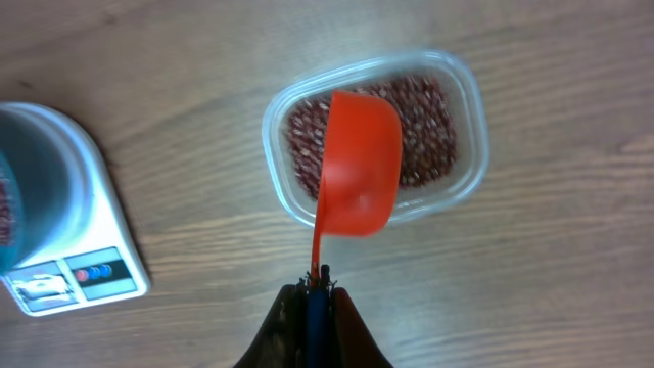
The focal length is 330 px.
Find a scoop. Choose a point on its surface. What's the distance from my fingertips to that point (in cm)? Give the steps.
Where the fingertips would meet: at (323, 304), depth ≈ 9.5 cm
Scoop: at (362, 156), depth ≈ 12.4 cm
Ahead = object depth − fingertip depth = 12.4 − 9.5 = 2.9 cm
Right of the fingertips ≈ 1.4 cm
Down from the fingertips ≈ -4.4 cm
Straight-line distance = √(ahead² + right² + down²) = √(2.9² + 1.4² + (-4.4)²) = 5.5 cm
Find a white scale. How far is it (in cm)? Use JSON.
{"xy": [83, 271], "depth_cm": 34.6}
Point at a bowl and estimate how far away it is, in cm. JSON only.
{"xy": [427, 199], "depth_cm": 24.6}
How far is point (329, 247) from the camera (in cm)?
33.5
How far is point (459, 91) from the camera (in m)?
0.237
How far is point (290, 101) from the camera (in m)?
0.244
